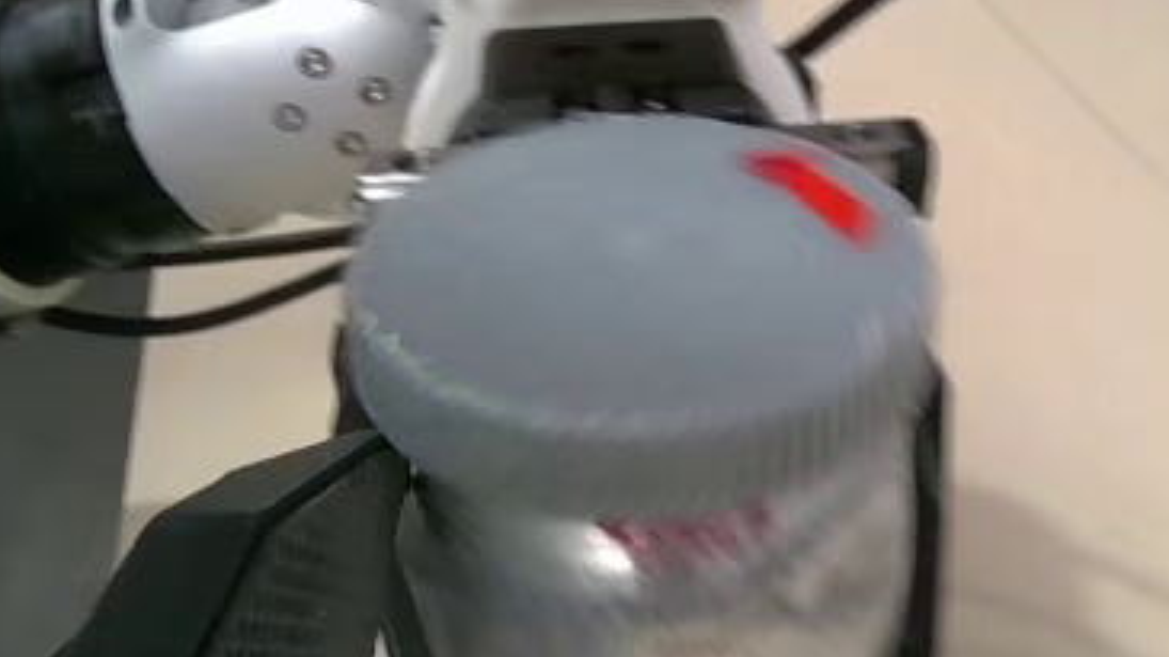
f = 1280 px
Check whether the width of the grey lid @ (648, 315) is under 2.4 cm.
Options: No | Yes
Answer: No
